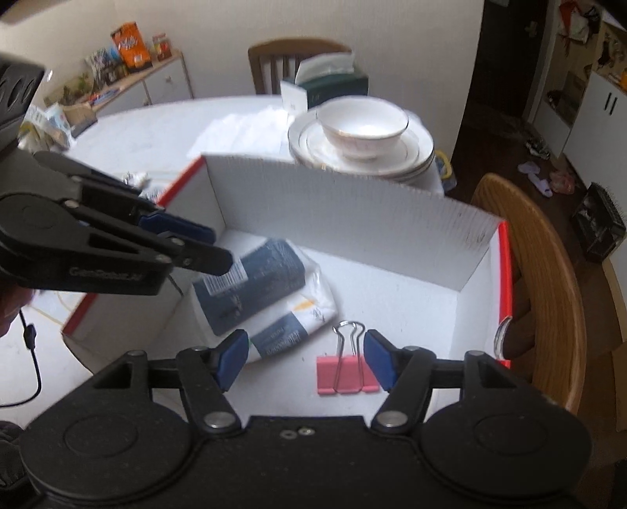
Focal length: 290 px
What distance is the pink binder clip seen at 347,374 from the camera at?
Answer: about 8.8 in
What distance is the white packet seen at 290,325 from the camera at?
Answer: about 9.7 in
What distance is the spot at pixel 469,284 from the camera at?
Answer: about 9.7 in
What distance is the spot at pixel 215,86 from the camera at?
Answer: about 46.2 in
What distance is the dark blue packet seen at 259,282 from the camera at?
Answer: about 9.1 in
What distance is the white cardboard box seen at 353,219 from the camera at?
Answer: about 10.2 in
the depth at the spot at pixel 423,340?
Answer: about 9.9 in
